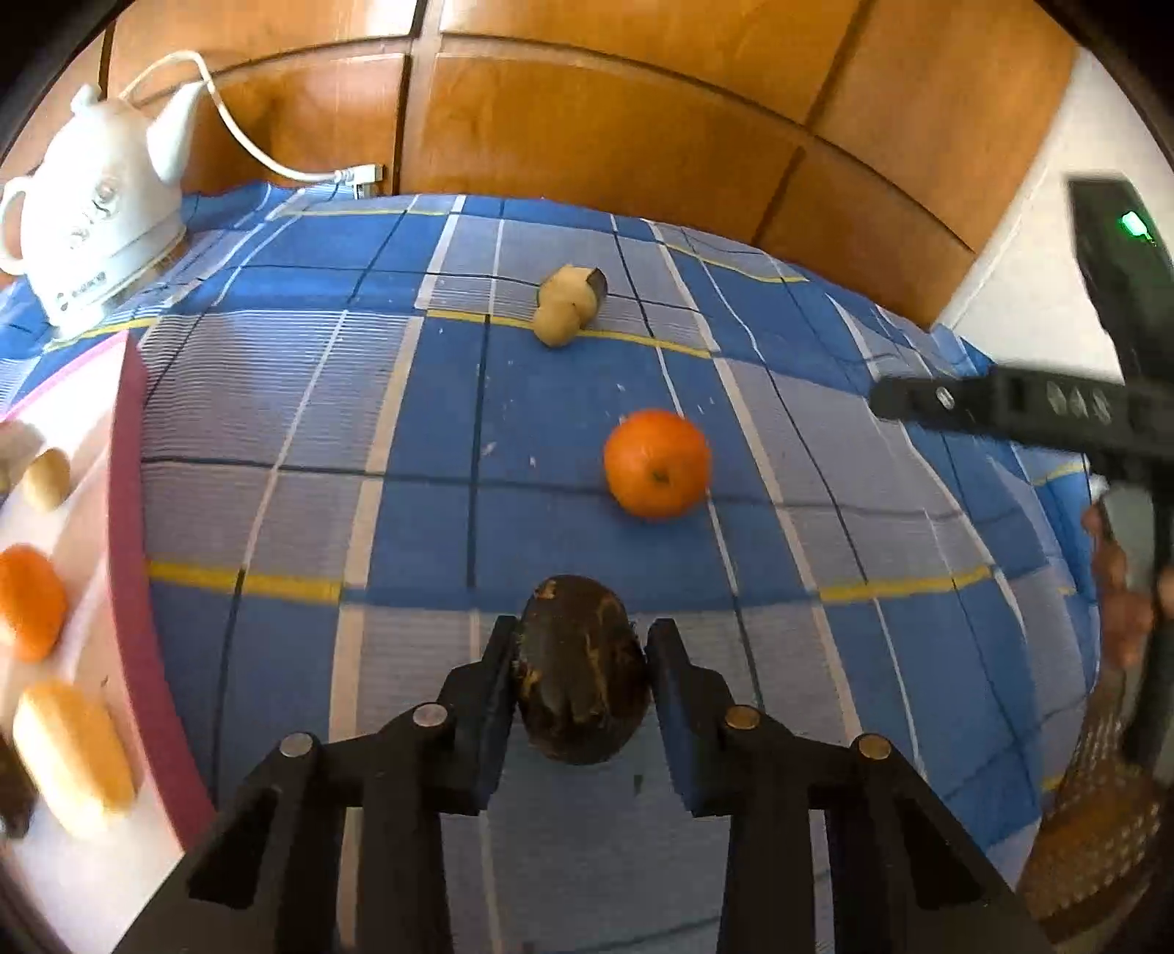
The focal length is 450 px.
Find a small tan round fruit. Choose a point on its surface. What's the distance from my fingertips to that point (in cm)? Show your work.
Where the fingertips would meet: at (582, 628), depth ≈ 13.1 cm
Small tan round fruit: at (555, 323), depth ≈ 21.2 cm
Ahead = object depth − fingertip depth = 21.2 − 13.1 = 8.1 cm
Right of the fingertips ≈ -1.4 cm
Down from the fingertips ≈ -12.9 cm
Total distance = √(ahead² + right² + down²) = √(8.1² + (-1.4)² + (-12.9)²) = 15.3 cm
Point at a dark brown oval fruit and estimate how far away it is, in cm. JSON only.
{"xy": [579, 674], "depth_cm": 9.1}
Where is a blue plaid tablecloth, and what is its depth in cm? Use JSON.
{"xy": [412, 514], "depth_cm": 14.7}
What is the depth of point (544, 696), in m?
0.089
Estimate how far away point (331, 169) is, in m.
0.287
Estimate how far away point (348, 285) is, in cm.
21.2
